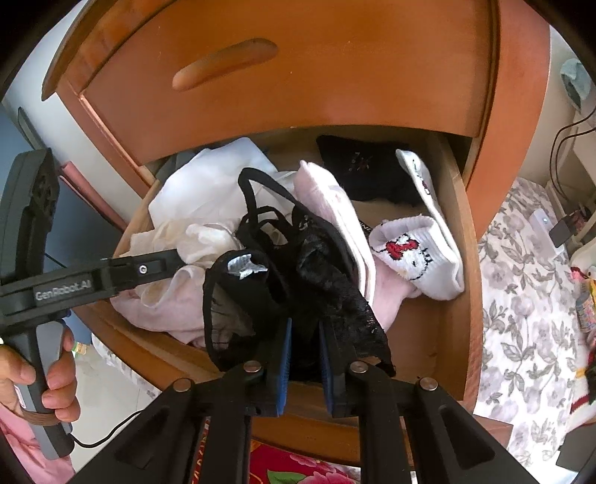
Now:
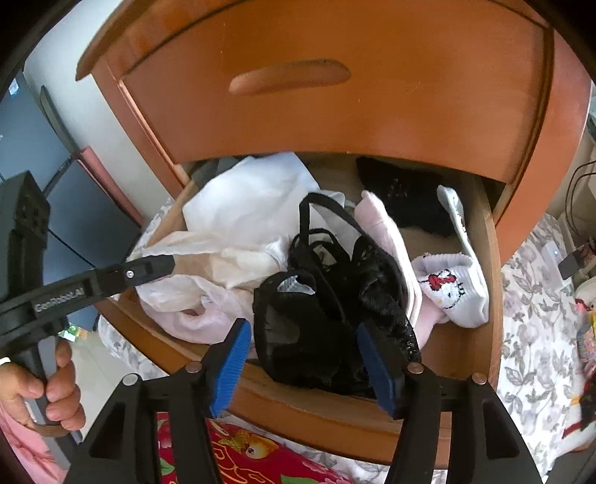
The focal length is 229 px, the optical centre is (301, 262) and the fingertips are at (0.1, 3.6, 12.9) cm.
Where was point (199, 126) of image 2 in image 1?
[153, 125]
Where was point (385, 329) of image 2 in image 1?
[334, 306]
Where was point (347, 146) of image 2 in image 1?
[287, 121]
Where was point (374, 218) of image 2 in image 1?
[310, 186]
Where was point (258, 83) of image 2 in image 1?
[196, 75]
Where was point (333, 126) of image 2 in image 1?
[271, 103]
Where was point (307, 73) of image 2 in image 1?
[237, 56]
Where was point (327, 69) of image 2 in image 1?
[255, 48]
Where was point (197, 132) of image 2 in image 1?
[152, 132]
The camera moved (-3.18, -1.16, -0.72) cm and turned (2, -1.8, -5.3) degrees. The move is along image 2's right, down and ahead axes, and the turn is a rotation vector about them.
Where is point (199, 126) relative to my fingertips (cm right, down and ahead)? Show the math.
Match in image 1: (153, 125)
Lens distortion: too large to triangulate
Estimated depth ≈ 18.5 cm
Right of the camera ≈ -10.4 cm
Down from the camera ≈ -13.9 cm
Offset = (right, down, depth) − fingertips = (-10.4, -13.9, 18.5) − (0.1, 3.6, 12.9) = (-10.5, -17.5, 5.6) cm
If I closed now, would that point be between the fingertips? no
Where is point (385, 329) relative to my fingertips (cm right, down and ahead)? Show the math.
Match in image 1: (334, 306)
Lens distortion: too large to triangulate
Estimated depth ≈ 12.8 cm
Right of the camera ≈ 5.1 cm
Down from the camera ≈ 4.1 cm
Offset = (right, down, depth) − fingertips = (5.1, 4.1, 12.8) − (0.1, 3.6, 12.9) = (5.0, 0.5, -0.1) cm
If I closed now, would that point be between the fingertips? maybe
